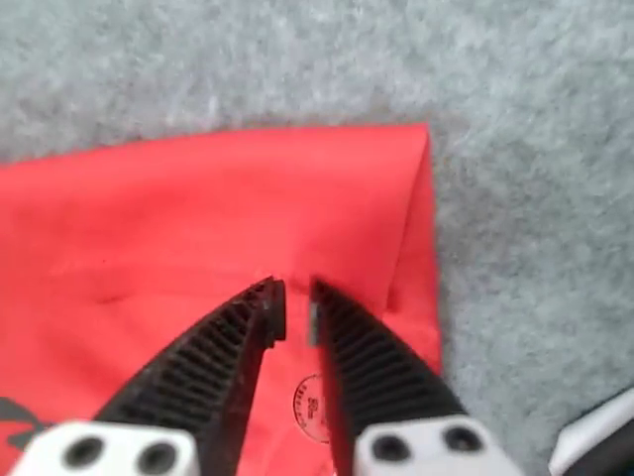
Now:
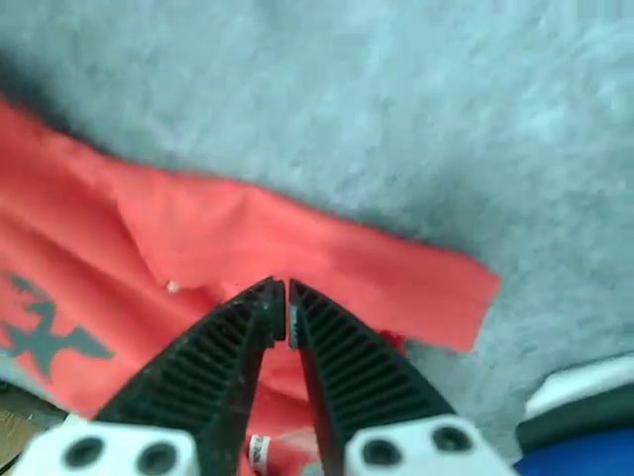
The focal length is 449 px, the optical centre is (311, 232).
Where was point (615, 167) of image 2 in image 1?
[525, 234]
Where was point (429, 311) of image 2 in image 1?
hidden
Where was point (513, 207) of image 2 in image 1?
[456, 287]
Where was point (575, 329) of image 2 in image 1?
[564, 378]
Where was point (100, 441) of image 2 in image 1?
on the gripper
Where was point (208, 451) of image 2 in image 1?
on the gripper
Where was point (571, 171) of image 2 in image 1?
[489, 246]
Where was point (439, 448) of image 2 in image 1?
on the gripper
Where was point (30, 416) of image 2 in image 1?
out of view
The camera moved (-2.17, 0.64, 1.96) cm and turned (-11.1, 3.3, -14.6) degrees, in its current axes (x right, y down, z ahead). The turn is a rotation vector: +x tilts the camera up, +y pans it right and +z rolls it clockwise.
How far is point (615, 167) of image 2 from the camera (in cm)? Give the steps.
In image 1: (525, 234)
Lens distortion: small
With the camera's turn undone = (525, 234) rotated by (11.1, -3.3, 14.6) degrees = (499, 198)
Parallax in x = 499 - 615 = -116 px
Pixels from centre = 499 - 311 = 188 px
Depth = (focal length * move right - pixels from centre * move ahead) / parallax = (449 * (-2.17) - 188 * 1.96) / (-116) = (-974.33 - 368.48) / (-116) = -1342.81 / (-116) = 11.6 cm
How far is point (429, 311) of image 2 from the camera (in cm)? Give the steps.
In image 1: hidden, so can't triangulate
Depth by eye ~ 14.2 cm
